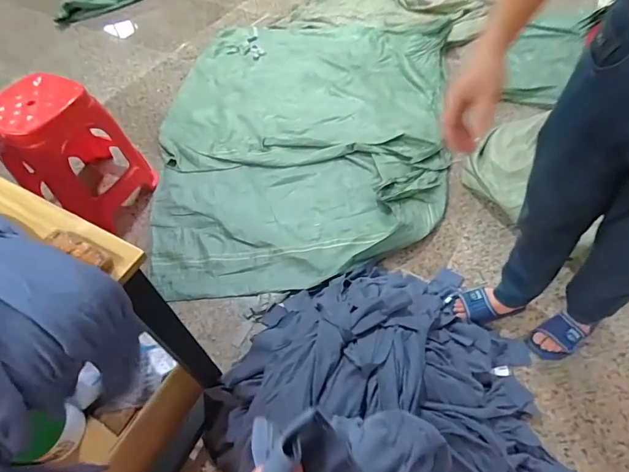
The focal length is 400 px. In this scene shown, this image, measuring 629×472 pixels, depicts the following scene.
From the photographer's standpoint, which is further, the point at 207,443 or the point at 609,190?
the point at 207,443

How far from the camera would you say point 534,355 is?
1.126 m

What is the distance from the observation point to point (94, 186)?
1637 mm

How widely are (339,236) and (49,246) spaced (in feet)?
3.086

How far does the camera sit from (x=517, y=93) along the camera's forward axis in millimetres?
1623

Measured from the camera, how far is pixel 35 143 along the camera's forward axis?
1152mm

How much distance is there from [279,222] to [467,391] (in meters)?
0.821

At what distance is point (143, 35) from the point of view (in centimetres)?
204.3

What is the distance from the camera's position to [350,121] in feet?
5.402

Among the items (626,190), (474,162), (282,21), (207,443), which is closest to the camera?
(626,190)

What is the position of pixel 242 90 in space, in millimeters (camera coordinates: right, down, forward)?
(-324, -654, 1813)

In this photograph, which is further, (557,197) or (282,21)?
(282,21)

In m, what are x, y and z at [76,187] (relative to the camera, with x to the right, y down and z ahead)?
(-0.760, -0.156, 1.290)

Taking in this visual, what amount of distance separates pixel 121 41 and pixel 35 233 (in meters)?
1.844

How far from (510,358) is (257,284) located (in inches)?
30.78

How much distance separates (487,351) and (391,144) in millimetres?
834

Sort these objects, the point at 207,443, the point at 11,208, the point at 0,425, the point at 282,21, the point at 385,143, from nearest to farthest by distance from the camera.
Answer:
the point at 0,425 → the point at 11,208 → the point at 207,443 → the point at 385,143 → the point at 282,21

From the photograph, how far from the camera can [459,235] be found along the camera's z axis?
4.507 ft

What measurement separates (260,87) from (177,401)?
1.348 m

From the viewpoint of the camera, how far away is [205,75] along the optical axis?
73.92 inches

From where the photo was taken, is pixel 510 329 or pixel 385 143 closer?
pixel 510 329

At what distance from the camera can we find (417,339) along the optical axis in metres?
0.928

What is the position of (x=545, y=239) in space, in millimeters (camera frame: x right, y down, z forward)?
(505, 7, 882)
